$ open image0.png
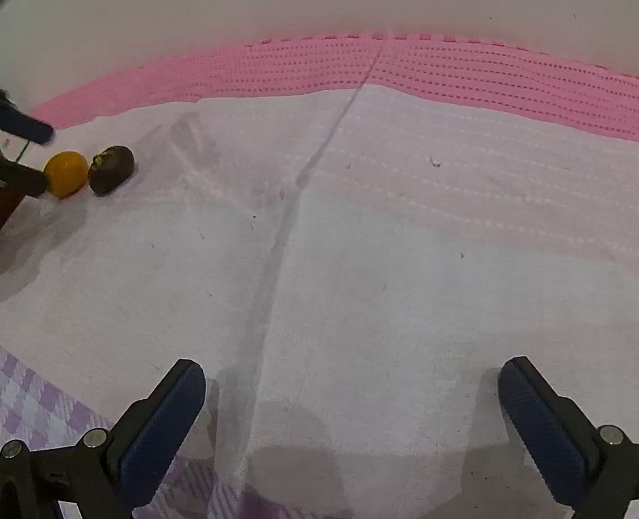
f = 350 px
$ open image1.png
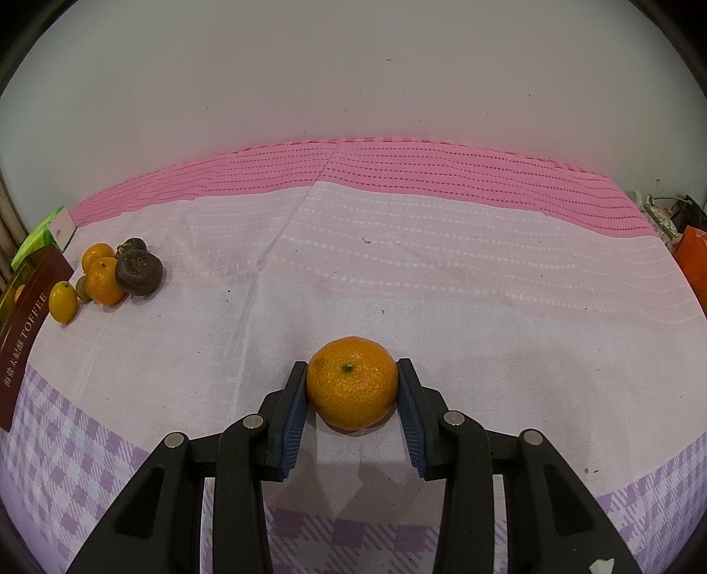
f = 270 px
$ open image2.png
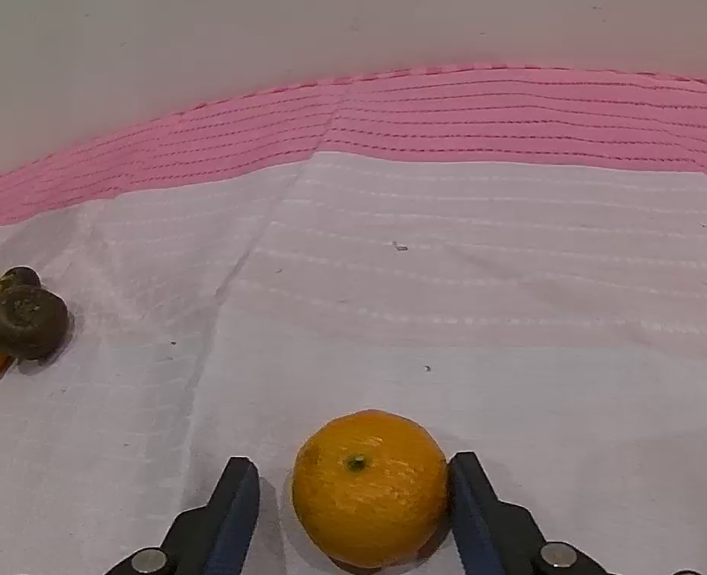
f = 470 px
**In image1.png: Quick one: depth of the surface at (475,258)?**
179 mm

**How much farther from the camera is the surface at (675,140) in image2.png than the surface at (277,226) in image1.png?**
31 mm

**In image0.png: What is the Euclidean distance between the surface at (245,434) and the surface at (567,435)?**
96 mm

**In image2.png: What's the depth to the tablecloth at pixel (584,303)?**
160 mm

